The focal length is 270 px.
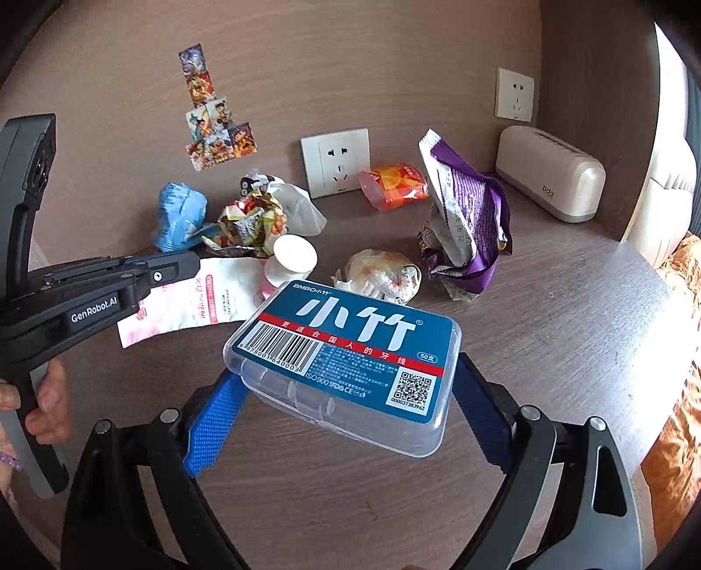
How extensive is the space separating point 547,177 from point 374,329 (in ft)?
1.151

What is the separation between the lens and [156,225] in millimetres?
306

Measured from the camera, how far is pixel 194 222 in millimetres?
264

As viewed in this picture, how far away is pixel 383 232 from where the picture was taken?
0.915 ft

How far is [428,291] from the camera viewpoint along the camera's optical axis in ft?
0.710

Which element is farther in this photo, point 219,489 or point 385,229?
point 385,229

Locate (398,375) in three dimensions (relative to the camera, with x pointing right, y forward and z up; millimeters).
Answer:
(16, 83, -28)

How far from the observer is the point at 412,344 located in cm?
9.2

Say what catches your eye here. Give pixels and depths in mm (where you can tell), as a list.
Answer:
- purple bag [464,219]: 155 mm
- table [547,329]: 174 mm
- blue label [350,359]: 88 mm
- clear crumpled bag [381,273]

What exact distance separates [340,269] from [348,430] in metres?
0.175

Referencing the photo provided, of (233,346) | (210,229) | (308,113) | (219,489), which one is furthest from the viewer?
(210,229)

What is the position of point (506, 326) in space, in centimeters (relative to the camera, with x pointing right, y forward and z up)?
(12.2, 18.3, -3.0)

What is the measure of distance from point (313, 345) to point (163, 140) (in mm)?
327

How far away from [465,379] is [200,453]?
99 mm

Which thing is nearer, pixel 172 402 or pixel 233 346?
pixel 233 346

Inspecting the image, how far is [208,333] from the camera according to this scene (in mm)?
205

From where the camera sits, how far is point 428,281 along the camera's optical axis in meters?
0.223

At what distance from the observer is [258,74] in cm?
22.0
